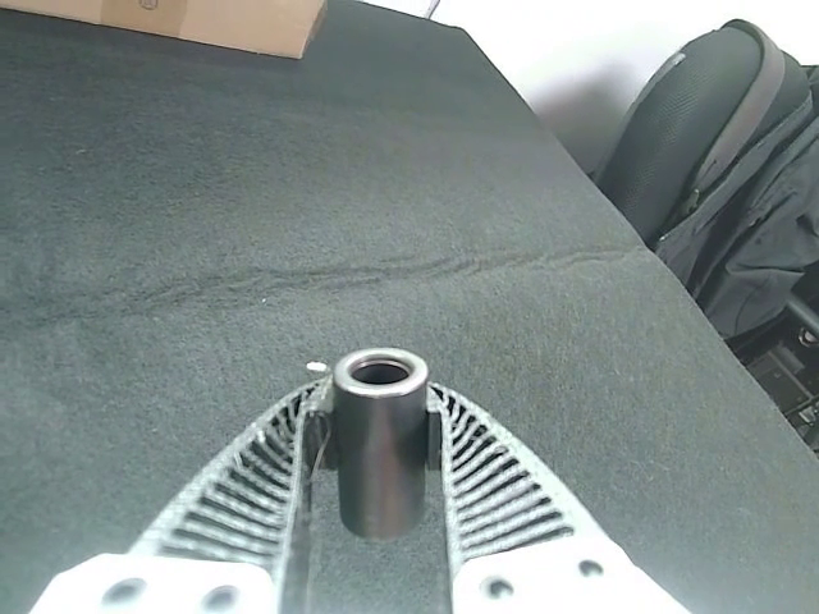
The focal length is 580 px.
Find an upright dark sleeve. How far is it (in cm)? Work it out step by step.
Pixel: (380, 448)
Opposite edges: (377, 539), (381, 348)
Apparent size = sqrt((381 - 377)^2 + (539 - 348)^2) = 191 px
Actual size ≈ 4.1 cm
Depth = focal length * actual size / apparent size = 580 * 4.1 / 191 = 12.5 cm
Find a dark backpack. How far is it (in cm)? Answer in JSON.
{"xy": [731, 166], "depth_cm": 70.9}
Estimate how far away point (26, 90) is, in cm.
28.7
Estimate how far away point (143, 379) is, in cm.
21.9
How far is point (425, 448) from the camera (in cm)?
12.5
